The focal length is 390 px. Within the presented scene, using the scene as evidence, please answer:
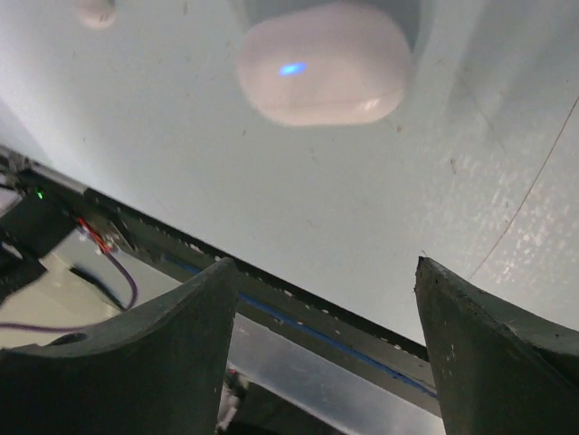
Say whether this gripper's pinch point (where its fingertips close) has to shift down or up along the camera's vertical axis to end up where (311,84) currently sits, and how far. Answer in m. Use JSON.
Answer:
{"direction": "up", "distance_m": 0.062}

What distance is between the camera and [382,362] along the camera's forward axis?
353mm

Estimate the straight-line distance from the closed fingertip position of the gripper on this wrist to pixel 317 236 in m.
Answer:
0.101

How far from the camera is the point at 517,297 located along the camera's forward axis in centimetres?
18.9

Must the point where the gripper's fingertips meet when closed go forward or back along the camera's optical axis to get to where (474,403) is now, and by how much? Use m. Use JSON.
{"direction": "back", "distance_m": 0.064}

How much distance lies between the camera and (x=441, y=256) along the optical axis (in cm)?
19.7

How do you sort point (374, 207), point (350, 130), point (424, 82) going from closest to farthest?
1. point (424, 82)
2. point (350, 130)
3. point (374, 207)

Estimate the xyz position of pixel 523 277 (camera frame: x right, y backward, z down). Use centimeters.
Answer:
(11.2, -17.6, 2.9)

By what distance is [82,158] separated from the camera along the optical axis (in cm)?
36.1

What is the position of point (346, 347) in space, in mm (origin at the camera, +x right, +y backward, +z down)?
(56, -371, 125)

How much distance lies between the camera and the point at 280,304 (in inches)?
15.01

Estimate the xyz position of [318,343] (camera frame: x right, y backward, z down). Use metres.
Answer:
(0.031, -0.394, 0.127)

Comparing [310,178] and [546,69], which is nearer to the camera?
[546,69]

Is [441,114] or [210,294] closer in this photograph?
[210,294]

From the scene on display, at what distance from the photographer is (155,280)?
1.860 ft

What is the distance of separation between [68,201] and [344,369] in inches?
14.25

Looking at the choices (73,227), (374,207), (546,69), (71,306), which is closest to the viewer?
(546,69)

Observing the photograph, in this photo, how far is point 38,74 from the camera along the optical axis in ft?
0.932

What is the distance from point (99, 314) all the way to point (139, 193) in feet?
2.573

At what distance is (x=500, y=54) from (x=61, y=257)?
977 millimetres

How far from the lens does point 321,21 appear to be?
0.128 metres

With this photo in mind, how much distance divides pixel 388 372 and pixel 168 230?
0.823ft

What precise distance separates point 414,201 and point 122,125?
0.670 feet

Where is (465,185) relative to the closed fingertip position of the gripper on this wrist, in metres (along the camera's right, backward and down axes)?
(0.058, -0.006, -0.031)

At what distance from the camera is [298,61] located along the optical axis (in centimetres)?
12.6

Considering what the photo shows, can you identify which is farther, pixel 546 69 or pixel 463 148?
pixel 463 148

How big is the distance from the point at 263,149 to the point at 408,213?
0.272ft
